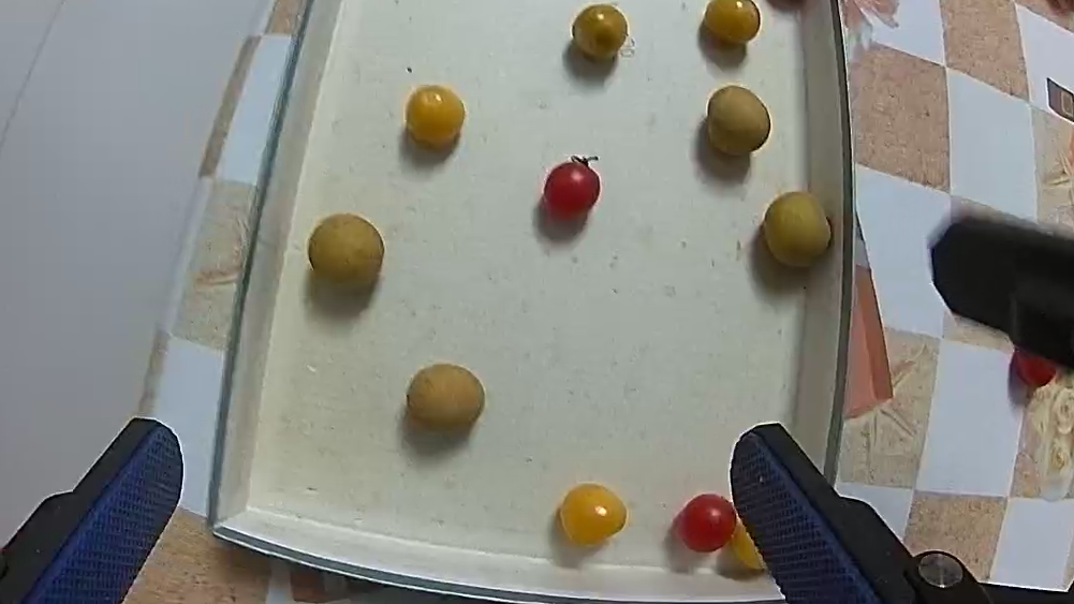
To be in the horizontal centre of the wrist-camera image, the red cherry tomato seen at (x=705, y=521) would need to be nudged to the left.
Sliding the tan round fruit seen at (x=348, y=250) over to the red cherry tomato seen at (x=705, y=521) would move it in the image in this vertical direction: down.
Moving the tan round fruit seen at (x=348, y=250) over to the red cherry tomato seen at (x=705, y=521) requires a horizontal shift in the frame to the right.
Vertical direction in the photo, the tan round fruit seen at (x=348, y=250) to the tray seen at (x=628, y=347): down.
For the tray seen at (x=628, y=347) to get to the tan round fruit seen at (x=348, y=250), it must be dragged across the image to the left.
